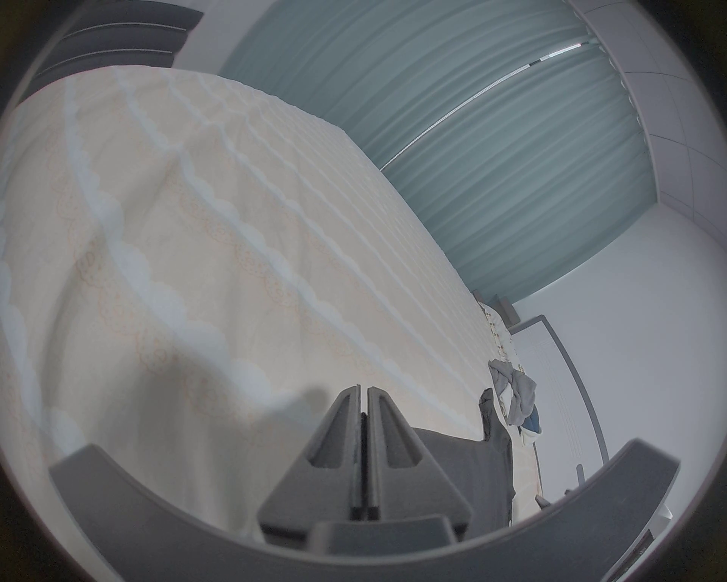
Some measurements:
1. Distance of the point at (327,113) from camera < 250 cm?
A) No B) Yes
B
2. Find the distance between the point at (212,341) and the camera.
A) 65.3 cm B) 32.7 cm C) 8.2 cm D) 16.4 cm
C
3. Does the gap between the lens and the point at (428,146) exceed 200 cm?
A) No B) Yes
A
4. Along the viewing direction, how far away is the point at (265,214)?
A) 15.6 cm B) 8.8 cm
A
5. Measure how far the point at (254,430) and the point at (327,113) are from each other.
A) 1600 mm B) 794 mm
A
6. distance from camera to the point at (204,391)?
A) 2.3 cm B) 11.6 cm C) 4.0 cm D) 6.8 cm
D
